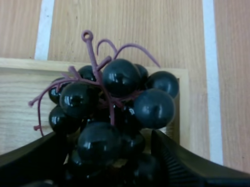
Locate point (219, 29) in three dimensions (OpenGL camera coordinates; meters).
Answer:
(0.092, 0.066, -0.150)

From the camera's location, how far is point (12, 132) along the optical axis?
0.123 metres

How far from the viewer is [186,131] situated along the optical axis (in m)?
0.114

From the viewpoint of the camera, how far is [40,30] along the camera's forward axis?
14.3cm

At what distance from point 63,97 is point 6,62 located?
0.249 ft

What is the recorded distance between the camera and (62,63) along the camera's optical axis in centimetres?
11.7

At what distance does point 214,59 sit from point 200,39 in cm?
2.4

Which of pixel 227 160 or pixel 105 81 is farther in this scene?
pixel 227 160

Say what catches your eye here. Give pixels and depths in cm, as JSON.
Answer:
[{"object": "grapes", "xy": [118, 77], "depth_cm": 7.6}, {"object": "tray", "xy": [23, 101], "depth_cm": 12.6}]

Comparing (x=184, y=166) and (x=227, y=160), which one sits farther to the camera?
(x=227, y=160)

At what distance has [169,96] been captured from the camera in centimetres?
7.9

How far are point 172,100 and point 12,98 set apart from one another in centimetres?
12.9

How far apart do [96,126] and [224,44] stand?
14.9 centimetres

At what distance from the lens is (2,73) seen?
0.418 ft

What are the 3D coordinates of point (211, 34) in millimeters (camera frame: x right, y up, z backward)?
(84, 60, -149)

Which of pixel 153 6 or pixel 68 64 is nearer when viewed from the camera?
pixel 68 64

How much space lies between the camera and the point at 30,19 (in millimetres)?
144

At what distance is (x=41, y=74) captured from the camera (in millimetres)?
128
